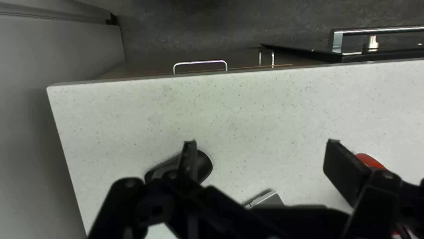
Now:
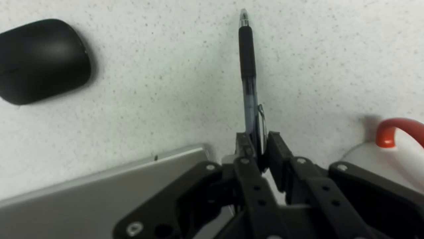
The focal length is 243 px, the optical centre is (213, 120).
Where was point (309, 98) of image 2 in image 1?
[323, 150]
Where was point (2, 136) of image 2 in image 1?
hidden
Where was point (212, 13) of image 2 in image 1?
[268, 124]
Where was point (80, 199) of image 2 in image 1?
out of view
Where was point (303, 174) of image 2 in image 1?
on the gripper
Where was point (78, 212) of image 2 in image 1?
out of view
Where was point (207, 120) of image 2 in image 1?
[272, 175]
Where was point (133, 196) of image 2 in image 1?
hidden
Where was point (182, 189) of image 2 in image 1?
on the gripper
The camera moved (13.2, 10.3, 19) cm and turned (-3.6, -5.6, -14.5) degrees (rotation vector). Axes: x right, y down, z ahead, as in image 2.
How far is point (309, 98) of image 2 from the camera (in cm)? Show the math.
In image 1: (323, 150)
Lens distortion: small
Without the rotation = (323, 150) rotated by (3.6, 5.6, 14.5) degrees = (342, 166)
Disparity in y = 166 - 98 = 68 px
Pixels from centre = 166 - 120 = 46 px
Depth = (focal length * move down - pixels from centre * move ahead) / disparity = (243 * 10.3 - 46 * 19) / 68 = (2502.9 - 874) / 68 = 1628.9 / 68 = 24.0 cm
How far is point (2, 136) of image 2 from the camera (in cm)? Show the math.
In image 1: hidden, so can't triangulate
Depth ~ 27.0 cm
